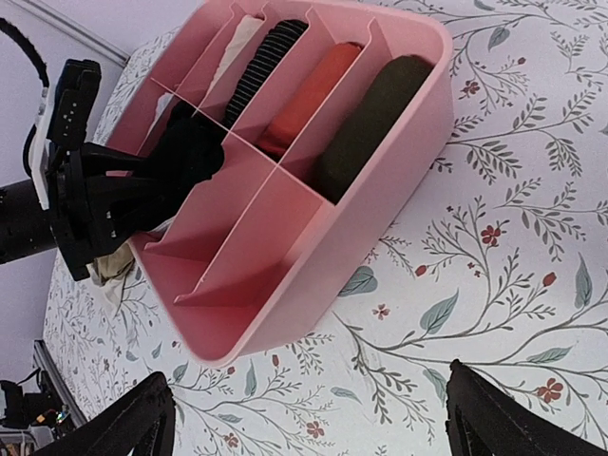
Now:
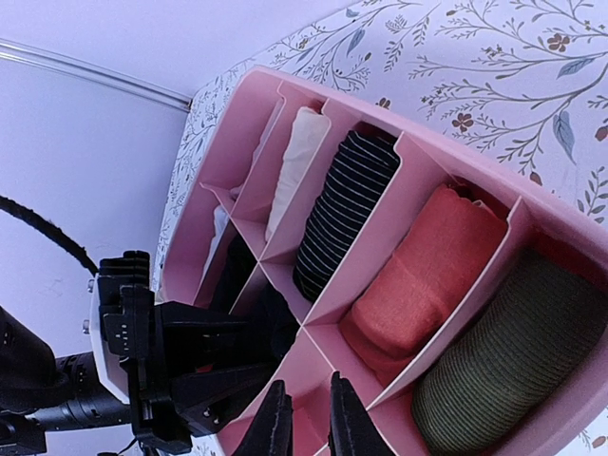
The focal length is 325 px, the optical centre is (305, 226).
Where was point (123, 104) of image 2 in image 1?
[70, 50]
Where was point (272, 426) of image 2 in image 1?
on the gripper
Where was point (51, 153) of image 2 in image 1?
out of view
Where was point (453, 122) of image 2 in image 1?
hidden
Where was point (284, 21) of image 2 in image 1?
out of view
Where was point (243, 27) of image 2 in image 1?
out of view
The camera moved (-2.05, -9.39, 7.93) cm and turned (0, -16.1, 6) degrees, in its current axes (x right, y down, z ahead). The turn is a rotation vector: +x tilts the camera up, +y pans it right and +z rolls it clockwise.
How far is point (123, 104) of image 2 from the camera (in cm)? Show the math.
In image 1: (70, 50)
Lens distortion: too large to triangulate
Depth ≈ 59.9 cm
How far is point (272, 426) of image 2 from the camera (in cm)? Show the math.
In image 1: it moves with the camera, so can't triangulate
Depth ≈ 6.6 cm
